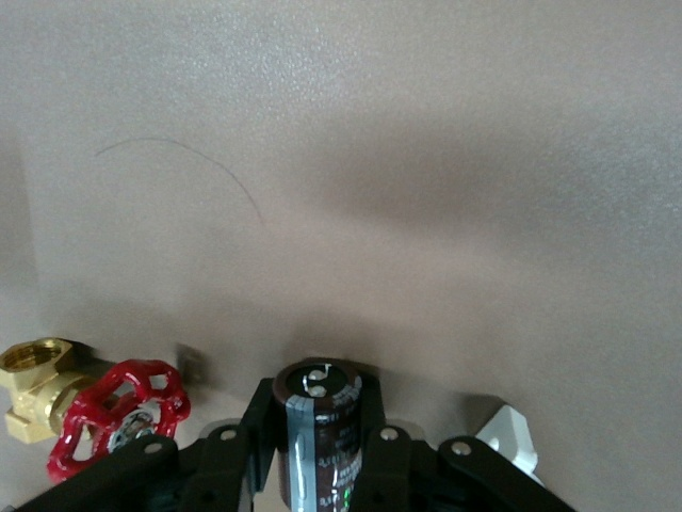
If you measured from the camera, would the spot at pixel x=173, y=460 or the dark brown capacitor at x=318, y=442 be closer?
spot at pixel x=173, y=460
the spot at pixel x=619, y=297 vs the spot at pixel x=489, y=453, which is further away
spot at pixel x=619, y=297
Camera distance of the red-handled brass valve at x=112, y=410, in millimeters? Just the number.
134
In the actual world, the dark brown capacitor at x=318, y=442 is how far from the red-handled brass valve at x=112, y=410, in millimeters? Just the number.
68
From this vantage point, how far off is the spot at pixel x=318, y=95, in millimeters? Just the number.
126
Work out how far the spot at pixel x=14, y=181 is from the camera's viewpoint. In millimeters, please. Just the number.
153
